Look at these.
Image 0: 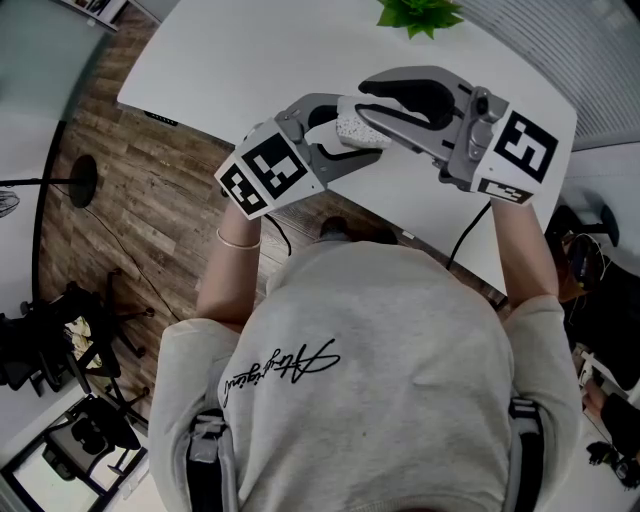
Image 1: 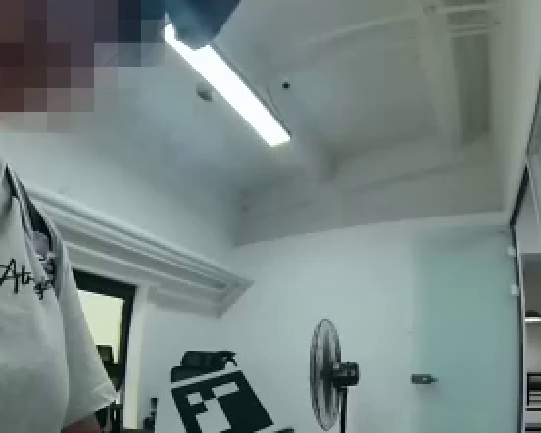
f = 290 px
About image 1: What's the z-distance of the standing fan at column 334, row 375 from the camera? 5.6 ft
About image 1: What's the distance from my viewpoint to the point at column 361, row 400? 6.8 ft
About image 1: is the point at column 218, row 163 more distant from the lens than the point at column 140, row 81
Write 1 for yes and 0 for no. 1
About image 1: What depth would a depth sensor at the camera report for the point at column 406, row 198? 8.9 ft
